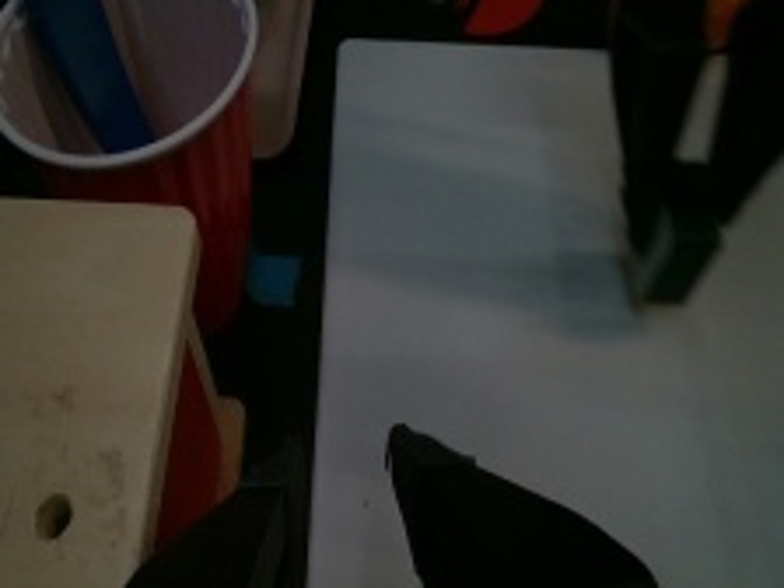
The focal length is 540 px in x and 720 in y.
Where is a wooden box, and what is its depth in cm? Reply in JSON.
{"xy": [12, 376], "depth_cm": 13.5}
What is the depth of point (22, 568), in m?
0.118
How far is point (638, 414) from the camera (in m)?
0.234
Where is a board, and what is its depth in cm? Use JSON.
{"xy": [484, 271], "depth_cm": 26.2}
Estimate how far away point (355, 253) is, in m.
0.266
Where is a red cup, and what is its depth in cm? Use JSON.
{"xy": [138, 61], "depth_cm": 22.7}
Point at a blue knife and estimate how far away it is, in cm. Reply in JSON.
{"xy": [75, 19], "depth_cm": 19.4}
